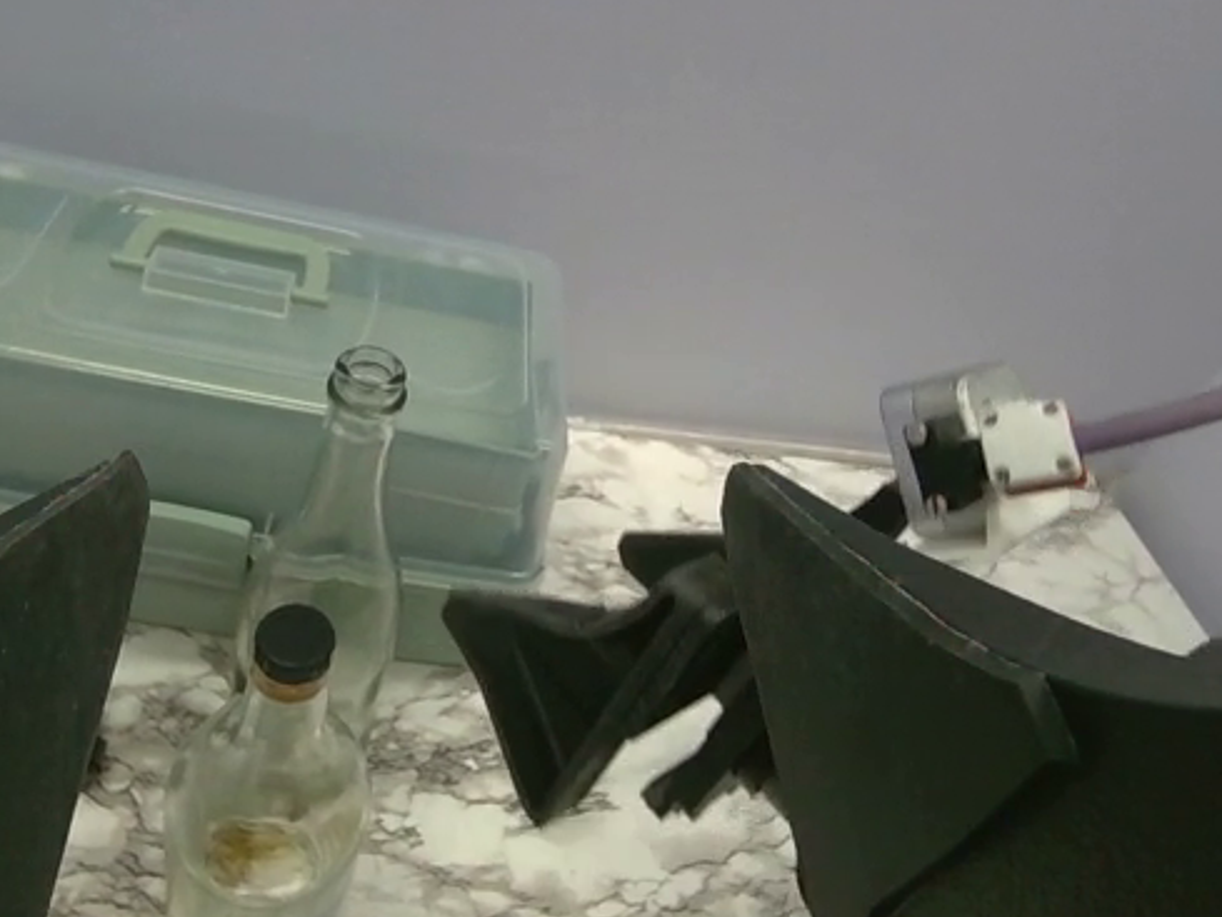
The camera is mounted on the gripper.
If this photo were flipped top-to-bottom, on which side of centre would the black cap at x=296, y=638 be: left or right? Left.
Is the sign of range_to(the bare marble at x=456, y=873) minus range_to(the black cap at x=296, y=638) negative or positive? Positive.
In standard image pixel coordinates, would the check x(the bottle at x=266, y=800) > x(the bare marble at x=456, y=873) pass? No.
If this image were shown on a transparent display and viewed from its front, is the bottle at x=266, y=800 to the right or left of the bare marble at x=456, y=873? Left.
When handing tools across in bottom-to-top image order, which of the bottle at x=266, y=800 or the black cap at x=296, y=638 passes over first? The bottle.
